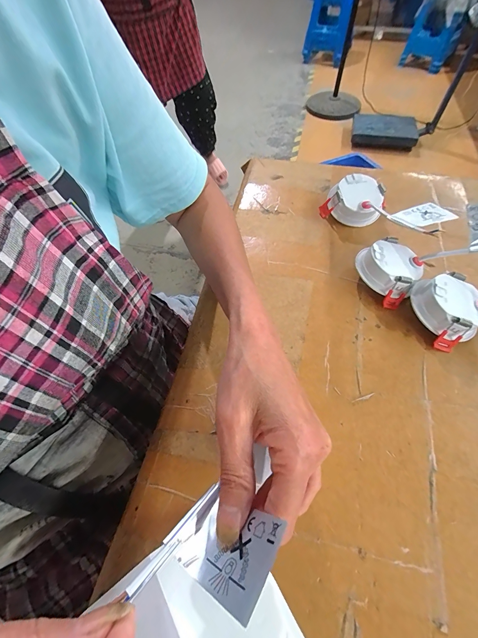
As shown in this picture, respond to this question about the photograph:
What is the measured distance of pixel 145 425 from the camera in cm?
32.3

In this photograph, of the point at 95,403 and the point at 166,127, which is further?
the point at 95,403

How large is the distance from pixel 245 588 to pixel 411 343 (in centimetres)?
25.6

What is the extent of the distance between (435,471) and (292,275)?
228mm

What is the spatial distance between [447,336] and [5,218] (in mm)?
362

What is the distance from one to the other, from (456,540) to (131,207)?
1.250 feet

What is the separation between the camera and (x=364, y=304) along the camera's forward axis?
0.319m

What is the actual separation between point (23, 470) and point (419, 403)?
0.366 meters

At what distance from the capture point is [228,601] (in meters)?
0.124

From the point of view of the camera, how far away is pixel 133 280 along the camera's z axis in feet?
0.832

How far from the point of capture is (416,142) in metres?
2.075

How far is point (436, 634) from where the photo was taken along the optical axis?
180mm

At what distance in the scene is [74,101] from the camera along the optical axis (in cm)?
17.5

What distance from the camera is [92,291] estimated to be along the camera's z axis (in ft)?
0.680

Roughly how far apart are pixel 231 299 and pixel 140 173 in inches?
5.69

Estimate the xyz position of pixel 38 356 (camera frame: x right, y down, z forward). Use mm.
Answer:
(-127, 24, 182)

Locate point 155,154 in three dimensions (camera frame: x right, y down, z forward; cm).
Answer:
(-7.1, -14.1, 24.7)

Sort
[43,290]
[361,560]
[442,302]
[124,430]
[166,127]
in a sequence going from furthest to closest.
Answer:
[124,430]
[442,302]
[166,127]
[361,560]
[43,290]

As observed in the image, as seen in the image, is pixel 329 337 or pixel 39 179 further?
pixel 329 337

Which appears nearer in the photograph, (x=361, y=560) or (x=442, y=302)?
(x=361, y=560)

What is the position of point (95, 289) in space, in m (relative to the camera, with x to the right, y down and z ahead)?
(-0.104, -0.022, 0.210)

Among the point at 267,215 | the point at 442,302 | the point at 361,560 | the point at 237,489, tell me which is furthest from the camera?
the point at 267,215

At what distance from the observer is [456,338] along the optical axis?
0.280m
